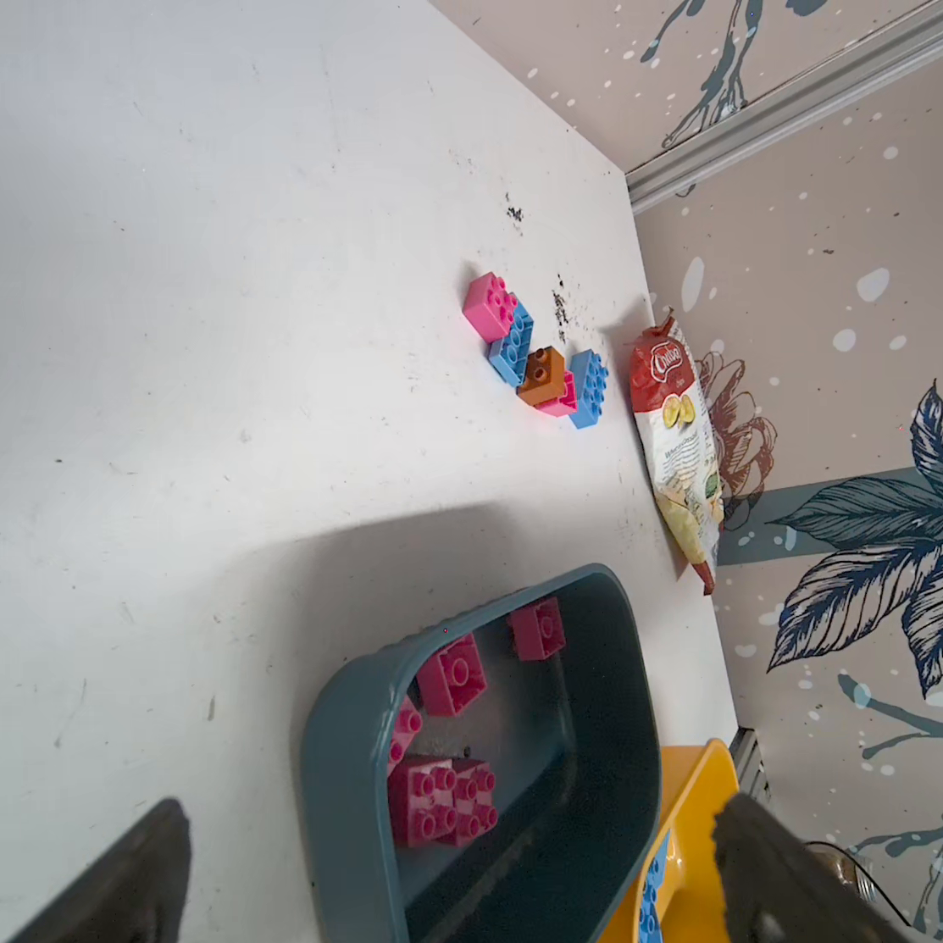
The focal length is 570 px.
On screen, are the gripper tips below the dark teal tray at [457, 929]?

No

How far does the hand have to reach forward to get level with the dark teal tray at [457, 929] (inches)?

About 4.2in

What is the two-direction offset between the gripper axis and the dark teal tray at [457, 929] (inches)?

Right by 0.2in / down by 8.9in

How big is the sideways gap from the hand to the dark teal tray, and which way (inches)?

Right by 0.2in

